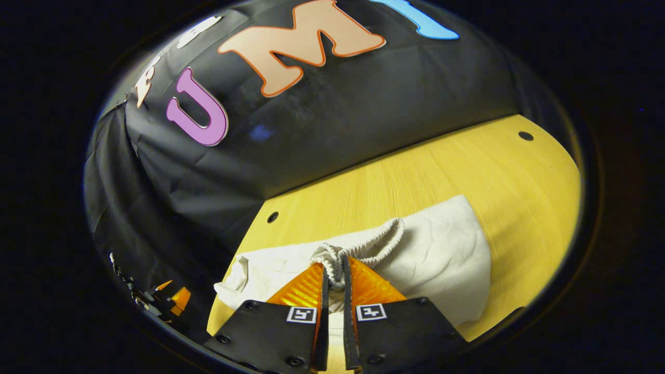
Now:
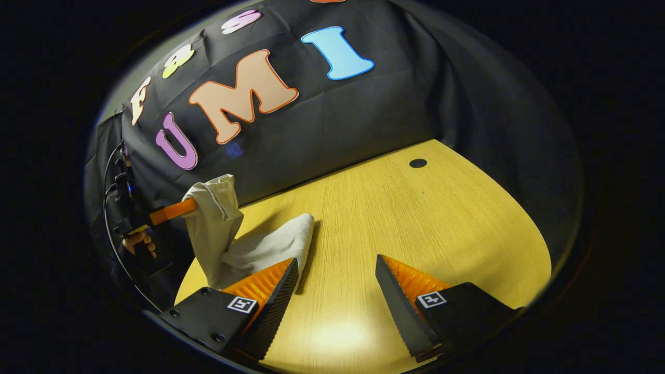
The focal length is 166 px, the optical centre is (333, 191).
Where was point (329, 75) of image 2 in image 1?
[419, 31]
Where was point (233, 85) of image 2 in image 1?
[289, 26]
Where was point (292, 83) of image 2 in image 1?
[374, 30]
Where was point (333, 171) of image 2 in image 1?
[432, 139]
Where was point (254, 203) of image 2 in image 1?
[316, 185]
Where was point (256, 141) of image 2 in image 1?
[329, 92]
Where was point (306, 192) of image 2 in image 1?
[408, 165]
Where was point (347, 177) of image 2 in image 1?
[460, 146]
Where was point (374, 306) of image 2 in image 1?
out of view
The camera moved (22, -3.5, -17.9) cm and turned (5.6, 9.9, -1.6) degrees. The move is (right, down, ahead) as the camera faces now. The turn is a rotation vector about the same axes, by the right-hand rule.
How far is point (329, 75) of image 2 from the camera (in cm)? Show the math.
Match in image 1: (419, 31)
Lens distortion: too large to triangulate
Estimated depth ≈ 42.1 cm
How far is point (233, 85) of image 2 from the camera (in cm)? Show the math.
Match in image 1: (289, 26)
Lens distortion: too large to triangulate
Estimated depth ≈ 39.3 cm
